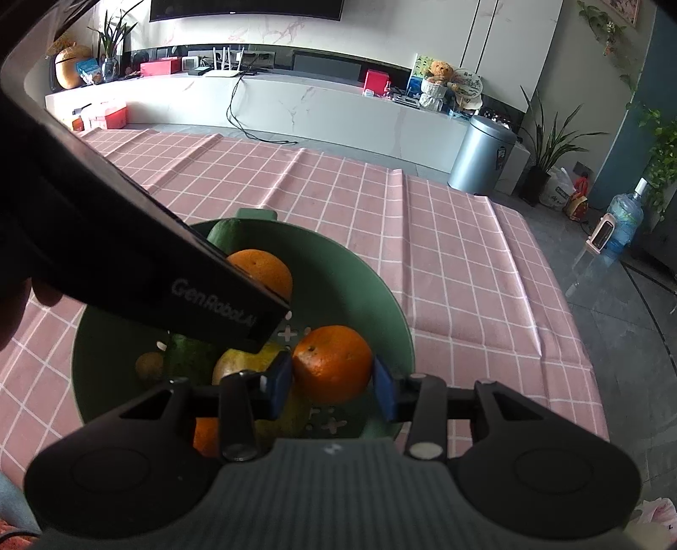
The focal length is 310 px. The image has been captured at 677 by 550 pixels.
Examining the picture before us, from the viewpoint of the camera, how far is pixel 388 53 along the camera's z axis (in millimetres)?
1390

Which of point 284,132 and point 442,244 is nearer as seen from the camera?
point 442,244

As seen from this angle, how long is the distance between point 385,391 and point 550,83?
213.9cm

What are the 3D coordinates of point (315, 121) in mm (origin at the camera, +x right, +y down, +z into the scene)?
(-105, -862, 1513)

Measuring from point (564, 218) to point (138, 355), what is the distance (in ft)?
7.32

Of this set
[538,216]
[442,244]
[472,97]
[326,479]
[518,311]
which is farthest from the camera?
[538,216]

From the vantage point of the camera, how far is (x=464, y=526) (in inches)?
1.44

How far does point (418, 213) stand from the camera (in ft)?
1.41

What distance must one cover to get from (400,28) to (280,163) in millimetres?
1501

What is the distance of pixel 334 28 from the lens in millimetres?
1319

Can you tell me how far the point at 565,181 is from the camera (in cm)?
152.8

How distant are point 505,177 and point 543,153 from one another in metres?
0.35

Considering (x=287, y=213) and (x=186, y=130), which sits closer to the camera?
(x=287, y=213)

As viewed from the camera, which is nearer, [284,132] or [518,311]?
[518,311]

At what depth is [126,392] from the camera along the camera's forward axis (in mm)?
161

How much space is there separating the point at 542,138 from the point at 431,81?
0.72 meters

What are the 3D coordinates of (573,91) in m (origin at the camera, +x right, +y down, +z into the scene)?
(1.476, -1.201, 1.249)

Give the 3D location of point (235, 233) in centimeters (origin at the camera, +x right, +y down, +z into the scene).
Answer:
(-6.7, -3.5, 20.5)

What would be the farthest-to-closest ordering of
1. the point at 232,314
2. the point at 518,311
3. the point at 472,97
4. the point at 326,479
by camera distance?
the point at 472,97 > the point at 518,311 > the point at 232,314 > the point at 326,479

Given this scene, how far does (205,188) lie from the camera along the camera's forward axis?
0.39 m

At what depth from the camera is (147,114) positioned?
4.962 feet

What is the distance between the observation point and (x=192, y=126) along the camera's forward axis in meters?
1.55

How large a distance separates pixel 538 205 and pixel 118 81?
109.93 inches
